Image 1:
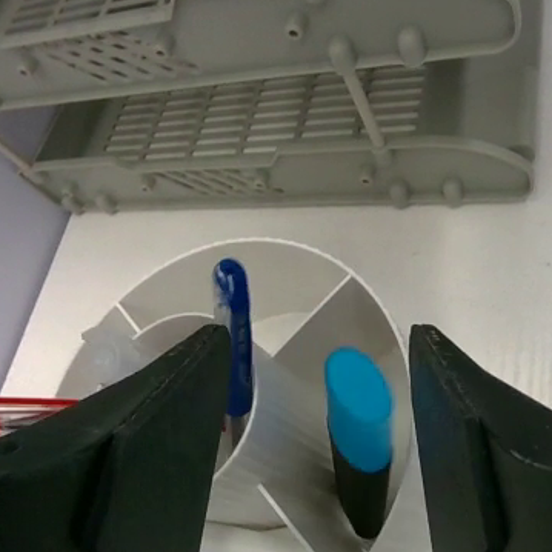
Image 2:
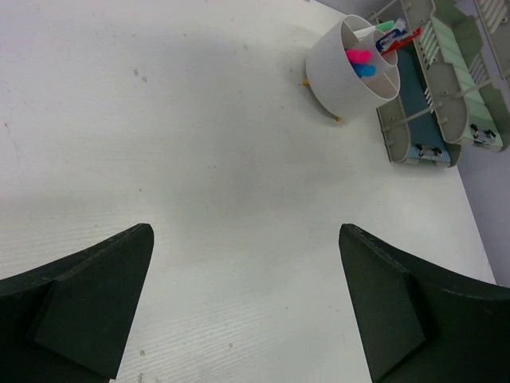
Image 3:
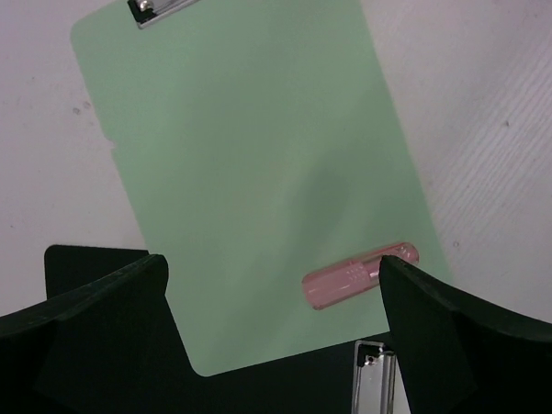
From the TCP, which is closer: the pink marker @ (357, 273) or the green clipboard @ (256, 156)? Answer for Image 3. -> Pretty sure it's the pink marker.
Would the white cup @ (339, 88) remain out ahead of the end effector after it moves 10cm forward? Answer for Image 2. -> Yep
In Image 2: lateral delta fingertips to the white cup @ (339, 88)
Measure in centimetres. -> About 13.0cm to the right.
